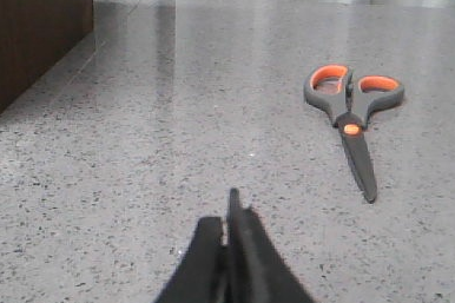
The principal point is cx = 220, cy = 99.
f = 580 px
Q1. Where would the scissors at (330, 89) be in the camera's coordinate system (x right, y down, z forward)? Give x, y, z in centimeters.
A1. [9.1, -0.9, 47.9]

